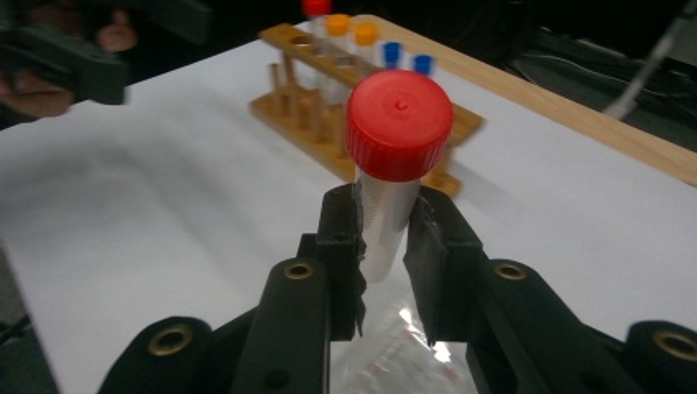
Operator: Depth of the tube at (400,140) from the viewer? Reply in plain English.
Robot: The depth of the tube at (400,140) is 6.2 cm.
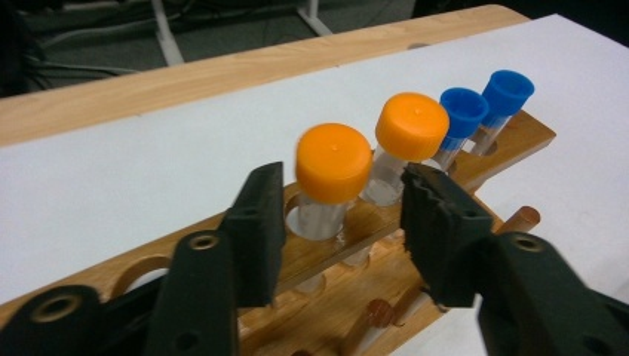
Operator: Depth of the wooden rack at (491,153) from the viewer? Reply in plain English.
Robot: The depth of the wooden rack at (491,153) is 15.3 cm.
